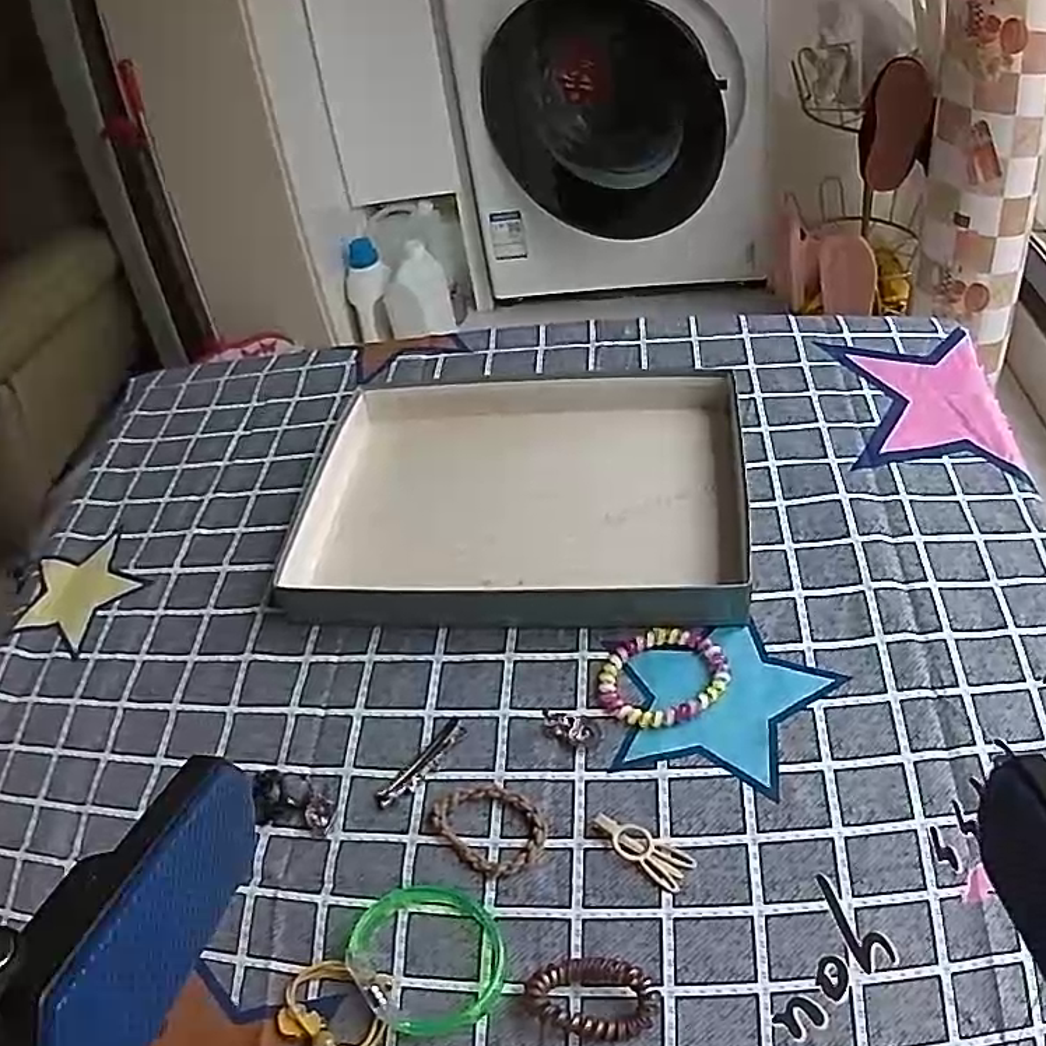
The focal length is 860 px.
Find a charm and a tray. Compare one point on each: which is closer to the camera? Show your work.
Charm: pixel (662, 862), depth ≈ 39.9 cm
Tray: pixel (576, 495), depth ≈ 58.5 cm
Compare the depths: 39.9 < 58.5
Closer: charm
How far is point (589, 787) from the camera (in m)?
0.433
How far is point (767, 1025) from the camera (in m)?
0.334
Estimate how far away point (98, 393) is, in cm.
141.0
